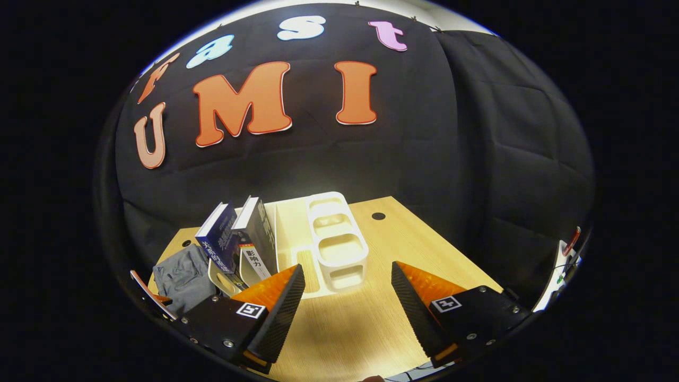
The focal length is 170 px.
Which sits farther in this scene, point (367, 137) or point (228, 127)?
point (367, 137)

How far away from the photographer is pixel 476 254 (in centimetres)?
75.9

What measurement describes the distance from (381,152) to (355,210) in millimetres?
294

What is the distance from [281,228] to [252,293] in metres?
0.396

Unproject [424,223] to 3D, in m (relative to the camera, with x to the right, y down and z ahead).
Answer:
(0.308, 0.117, 0.570)

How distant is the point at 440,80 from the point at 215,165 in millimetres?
1024

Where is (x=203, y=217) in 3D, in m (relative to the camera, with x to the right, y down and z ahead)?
(-0.613, 0.113, 0.583)

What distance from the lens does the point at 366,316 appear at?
274 millimetres

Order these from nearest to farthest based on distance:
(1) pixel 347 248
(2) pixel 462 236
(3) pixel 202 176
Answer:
(1) pixel 347 248 < (3) pixel 202 176 < (2) pixel 462 236

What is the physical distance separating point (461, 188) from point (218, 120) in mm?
1167

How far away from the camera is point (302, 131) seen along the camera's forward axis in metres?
0.528

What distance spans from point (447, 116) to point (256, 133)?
0.827 metres

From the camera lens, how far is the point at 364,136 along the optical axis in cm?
59.6

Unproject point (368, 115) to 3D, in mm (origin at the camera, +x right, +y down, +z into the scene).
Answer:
(102, -326, 549)

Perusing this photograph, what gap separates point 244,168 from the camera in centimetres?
54.2

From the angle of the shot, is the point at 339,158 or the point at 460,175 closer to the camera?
the point at 339,158

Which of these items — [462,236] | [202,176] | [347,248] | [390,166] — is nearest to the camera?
[347,248]

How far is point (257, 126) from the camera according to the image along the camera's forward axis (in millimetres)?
469

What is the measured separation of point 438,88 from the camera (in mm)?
530

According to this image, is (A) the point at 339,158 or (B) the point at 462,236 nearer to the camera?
(A) the point at 339,158

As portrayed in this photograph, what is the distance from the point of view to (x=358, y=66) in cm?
42.5

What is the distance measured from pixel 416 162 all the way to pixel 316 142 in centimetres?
46.6

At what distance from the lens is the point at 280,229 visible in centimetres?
46.2
